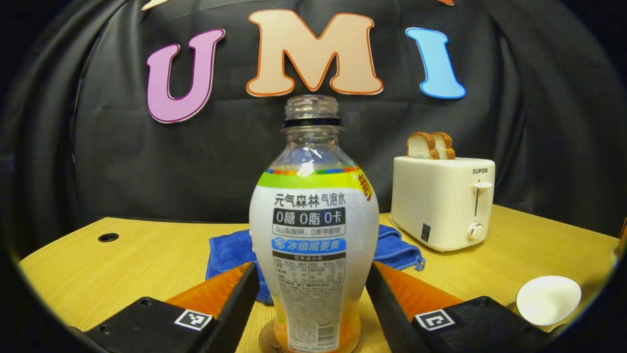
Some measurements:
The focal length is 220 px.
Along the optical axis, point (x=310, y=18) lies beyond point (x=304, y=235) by 37.3 centimetres.
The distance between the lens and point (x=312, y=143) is 9.3 centimetres.
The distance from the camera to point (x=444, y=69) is 53.1 centimetres.
